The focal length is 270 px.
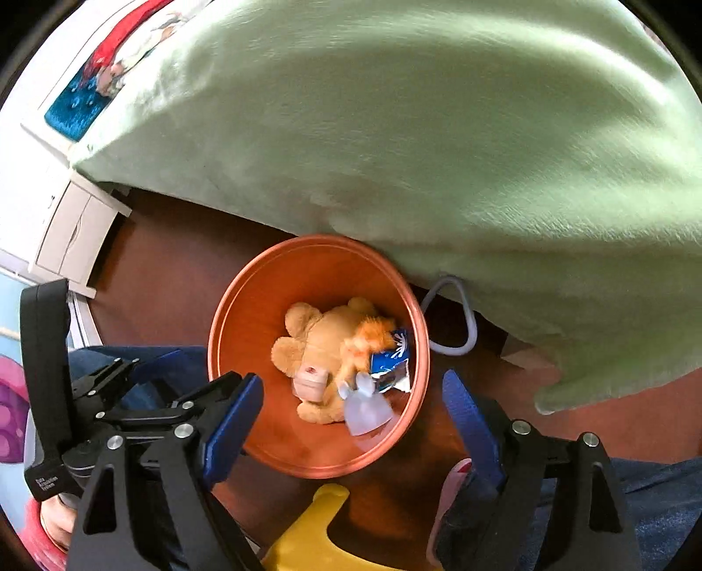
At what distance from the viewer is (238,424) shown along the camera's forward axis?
0.276ft

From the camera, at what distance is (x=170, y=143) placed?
0.20m

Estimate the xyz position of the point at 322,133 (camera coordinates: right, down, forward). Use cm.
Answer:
(-1.8, -9.5, 12.7)

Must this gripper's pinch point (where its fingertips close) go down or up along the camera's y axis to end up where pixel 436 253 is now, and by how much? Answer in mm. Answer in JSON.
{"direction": "up", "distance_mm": 72}

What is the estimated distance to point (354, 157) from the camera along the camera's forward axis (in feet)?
0.44

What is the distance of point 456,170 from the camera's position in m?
0.11

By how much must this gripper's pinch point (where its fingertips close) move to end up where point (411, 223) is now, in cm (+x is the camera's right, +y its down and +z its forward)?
(3.5, -8.8, 3.3)

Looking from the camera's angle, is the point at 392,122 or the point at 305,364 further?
the point at 305,364

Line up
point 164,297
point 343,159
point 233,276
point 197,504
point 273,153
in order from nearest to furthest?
point 197,504 → point 343,159 → point 273,153 → point 233,276 → point 164,297

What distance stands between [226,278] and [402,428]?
61.4 centimetres

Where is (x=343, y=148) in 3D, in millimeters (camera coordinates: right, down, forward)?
(-6, -87, 132)

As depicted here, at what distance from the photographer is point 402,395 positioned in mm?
330

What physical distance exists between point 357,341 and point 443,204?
247 mm

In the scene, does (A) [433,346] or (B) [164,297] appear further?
(B) [164,297]

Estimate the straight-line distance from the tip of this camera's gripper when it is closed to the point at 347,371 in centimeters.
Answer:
22.1

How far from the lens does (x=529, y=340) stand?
0.22 metres

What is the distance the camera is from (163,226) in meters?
0.86

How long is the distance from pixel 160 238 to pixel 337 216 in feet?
3.29

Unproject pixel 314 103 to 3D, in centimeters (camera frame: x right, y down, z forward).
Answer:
(-2.0, -10.1, 10.7)

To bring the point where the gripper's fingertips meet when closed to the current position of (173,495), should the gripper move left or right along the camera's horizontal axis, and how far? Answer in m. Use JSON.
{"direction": "left", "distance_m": 0.045}

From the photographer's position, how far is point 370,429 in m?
0.31

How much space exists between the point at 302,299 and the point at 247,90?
294 millimetres

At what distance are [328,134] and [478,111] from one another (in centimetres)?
8.2

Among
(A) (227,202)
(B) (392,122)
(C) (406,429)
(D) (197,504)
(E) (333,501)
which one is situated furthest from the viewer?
(E) (333,501)

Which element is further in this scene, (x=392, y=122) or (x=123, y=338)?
(x=123, y=338)

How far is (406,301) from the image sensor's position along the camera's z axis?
0.23 m

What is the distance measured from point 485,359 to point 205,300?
698mm
